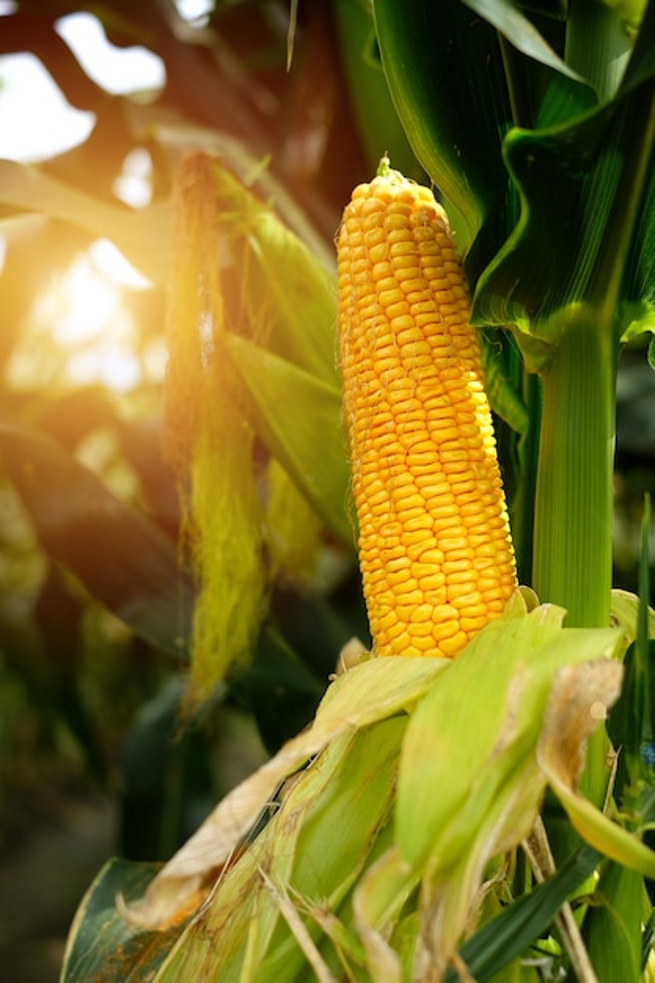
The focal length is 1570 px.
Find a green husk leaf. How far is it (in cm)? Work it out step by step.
Position in the image: (487, 760)
Edges: (418, 971), (553, 610)
Apparent span = sqrt((553 - 418)**2 + (971 - 610)**2) = 385 px
Actual span ~ 11.8 cm
Depth = focal length * actual span / apparent span = 1570 * 11.8 / 385 = 48.1 cm
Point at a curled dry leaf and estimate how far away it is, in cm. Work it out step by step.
Position in the image: (264, 784)
Edges: (135, 922), (428, 658)
Apparent span = sqrt((428 - 135)**2 + (922 - 658)**2) = 394 px
Actual span ~ 12.5 cm
Depth = focal length * actual span / apparent span = 1570 * 12.5 / 394 = 49.8 cm
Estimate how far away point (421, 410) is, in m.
0.560
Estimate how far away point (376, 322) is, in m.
0.573
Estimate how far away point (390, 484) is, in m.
0.561
